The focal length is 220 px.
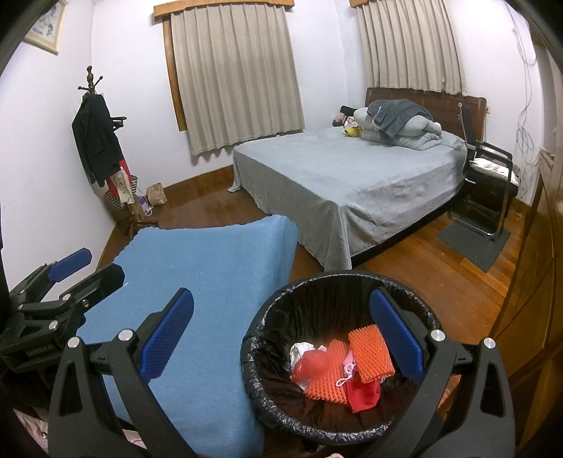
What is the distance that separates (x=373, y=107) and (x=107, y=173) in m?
2.27

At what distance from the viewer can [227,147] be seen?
2522mm

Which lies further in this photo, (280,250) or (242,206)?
(242,206)

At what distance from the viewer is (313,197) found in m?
1.00

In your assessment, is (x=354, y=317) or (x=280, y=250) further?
(x=280, y=250)

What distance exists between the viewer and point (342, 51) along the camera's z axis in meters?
2.38

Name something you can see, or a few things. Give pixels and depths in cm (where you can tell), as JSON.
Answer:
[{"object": "bed", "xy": [352, 176], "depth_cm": 99.9}, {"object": "black chair", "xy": [492, 183]}, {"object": "wooden floor", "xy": [422, 260], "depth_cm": 105.9}, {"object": "red cloth scrap", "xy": [362, 395], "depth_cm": 27.5}, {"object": "black-lined trash bin", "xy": [281, 303], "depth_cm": 39.6}, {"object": "red crumpled wrapper", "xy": [311, 362], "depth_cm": 33.9}]

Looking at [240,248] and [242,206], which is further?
[242,206]

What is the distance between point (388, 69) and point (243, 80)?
1.84 m

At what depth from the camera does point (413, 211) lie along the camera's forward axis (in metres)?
1.11

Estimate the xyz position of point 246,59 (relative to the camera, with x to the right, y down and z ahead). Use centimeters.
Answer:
(-44.2, -209.0, 198.7)

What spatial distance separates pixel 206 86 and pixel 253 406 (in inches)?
107.65

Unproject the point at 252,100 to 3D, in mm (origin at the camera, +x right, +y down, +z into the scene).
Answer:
(-384, -1615, 2308)

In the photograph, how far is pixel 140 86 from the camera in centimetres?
164.6

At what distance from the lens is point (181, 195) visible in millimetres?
2502

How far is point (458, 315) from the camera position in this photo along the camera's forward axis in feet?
2.32

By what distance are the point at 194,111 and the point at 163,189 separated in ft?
3.39

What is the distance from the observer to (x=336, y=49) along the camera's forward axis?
232.9 cm
